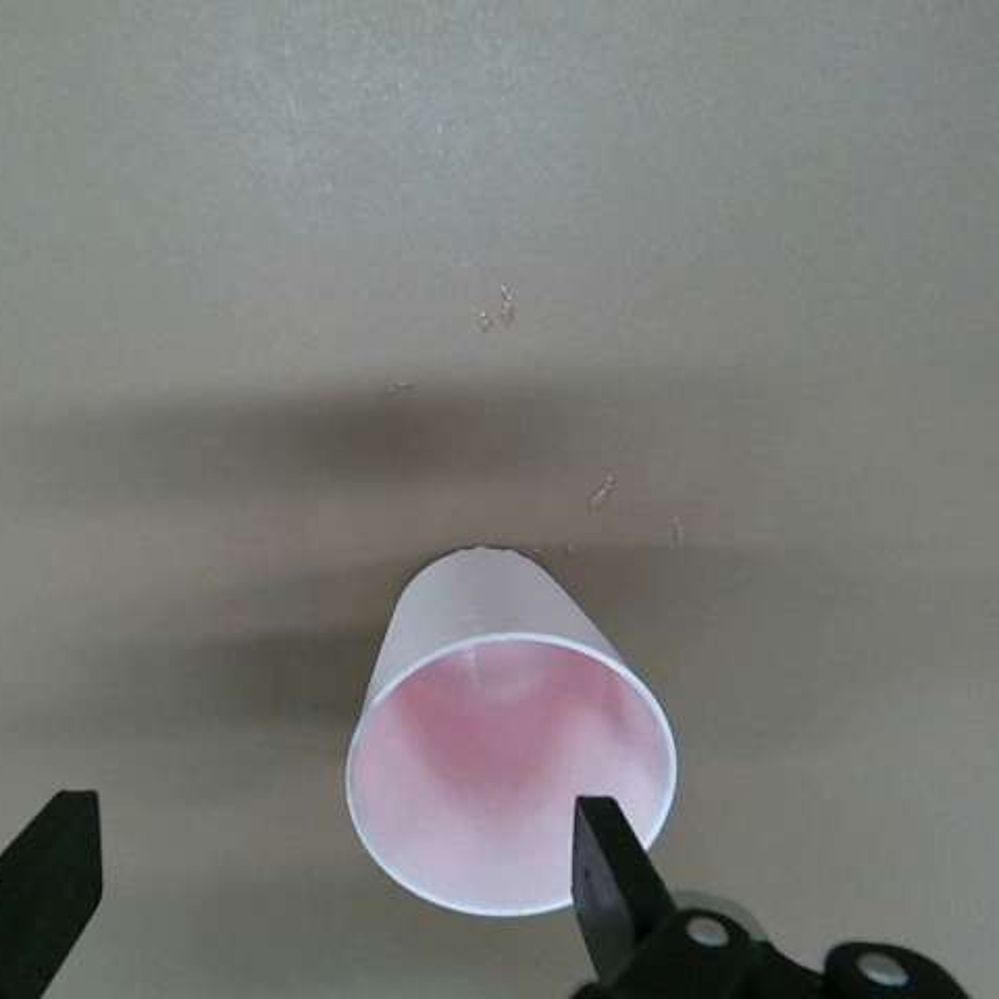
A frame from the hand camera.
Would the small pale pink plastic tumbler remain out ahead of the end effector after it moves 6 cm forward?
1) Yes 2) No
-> 1
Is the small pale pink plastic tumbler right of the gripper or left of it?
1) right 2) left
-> 1
